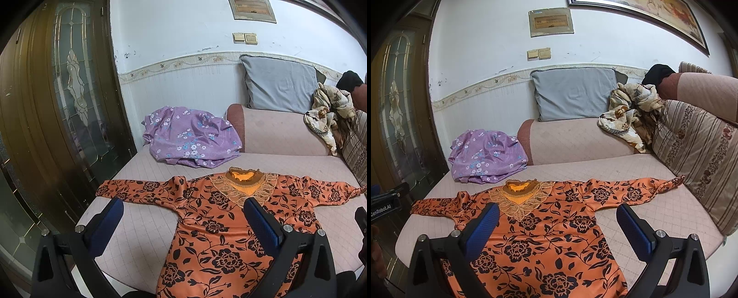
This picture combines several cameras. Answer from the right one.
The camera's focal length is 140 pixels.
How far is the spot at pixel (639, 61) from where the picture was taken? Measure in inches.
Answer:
31.2
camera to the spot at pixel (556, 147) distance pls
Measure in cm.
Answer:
78.6
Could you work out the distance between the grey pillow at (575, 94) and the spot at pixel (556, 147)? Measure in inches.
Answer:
14.9
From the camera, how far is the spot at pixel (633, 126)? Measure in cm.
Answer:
75.7
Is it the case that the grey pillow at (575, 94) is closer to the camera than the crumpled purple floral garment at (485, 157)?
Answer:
Nope
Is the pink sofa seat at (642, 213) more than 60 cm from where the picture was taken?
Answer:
Nope
